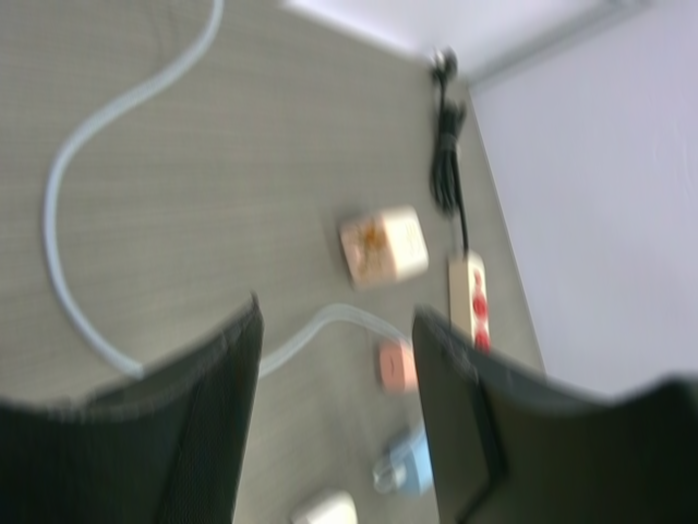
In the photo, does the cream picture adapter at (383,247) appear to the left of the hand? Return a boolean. false
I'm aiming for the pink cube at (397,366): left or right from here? right
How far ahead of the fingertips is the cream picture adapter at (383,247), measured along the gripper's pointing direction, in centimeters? 17.2
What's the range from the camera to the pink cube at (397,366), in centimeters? 40.4
